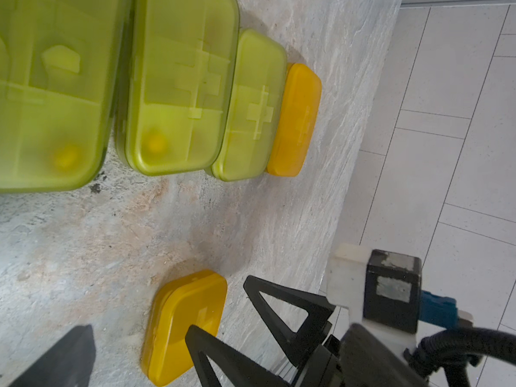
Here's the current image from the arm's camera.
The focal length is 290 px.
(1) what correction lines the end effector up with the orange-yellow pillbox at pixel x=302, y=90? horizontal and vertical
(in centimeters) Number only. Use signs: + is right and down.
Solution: +8, -3
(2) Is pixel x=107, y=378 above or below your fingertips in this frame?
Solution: below
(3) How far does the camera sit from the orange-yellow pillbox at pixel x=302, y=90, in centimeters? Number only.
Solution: 25
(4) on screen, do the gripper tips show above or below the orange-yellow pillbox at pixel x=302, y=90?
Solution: below
